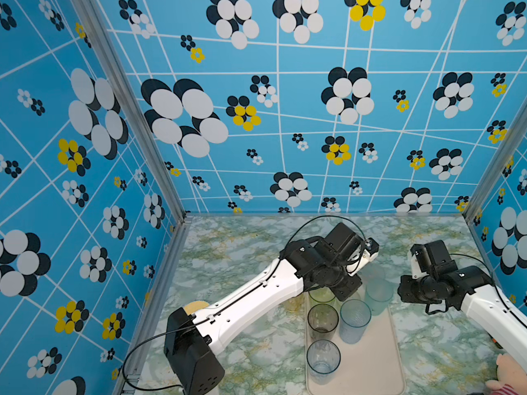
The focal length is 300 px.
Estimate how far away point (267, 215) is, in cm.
123.0
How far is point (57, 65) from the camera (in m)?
0.665
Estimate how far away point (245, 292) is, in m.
0.482
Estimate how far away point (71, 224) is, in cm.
71.1
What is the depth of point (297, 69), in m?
0.852
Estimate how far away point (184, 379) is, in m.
0.458
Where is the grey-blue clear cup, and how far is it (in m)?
(322, 361), 0.842 m
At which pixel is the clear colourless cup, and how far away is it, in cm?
(372, 271), 97.7 cm
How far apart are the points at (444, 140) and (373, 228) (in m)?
0.390
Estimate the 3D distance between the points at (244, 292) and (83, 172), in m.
0.578
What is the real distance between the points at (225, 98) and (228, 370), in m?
0.799
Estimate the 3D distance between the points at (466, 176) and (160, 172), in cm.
111.7
